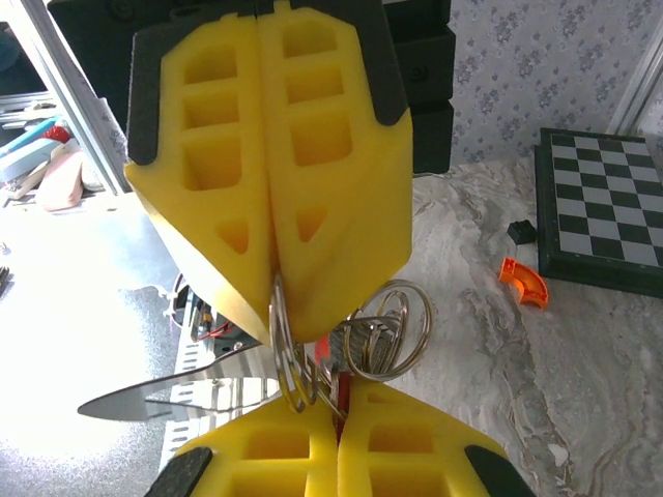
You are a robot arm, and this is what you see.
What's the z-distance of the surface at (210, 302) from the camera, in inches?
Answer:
around 3.1 in
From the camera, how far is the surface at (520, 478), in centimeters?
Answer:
around 5.6 cm
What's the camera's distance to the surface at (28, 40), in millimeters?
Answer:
around 581 mm
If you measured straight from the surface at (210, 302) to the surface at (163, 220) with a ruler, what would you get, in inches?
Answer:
around 0.8 in
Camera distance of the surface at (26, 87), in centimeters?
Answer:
around 113.2 cm
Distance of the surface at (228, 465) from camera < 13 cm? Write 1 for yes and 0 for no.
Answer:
1
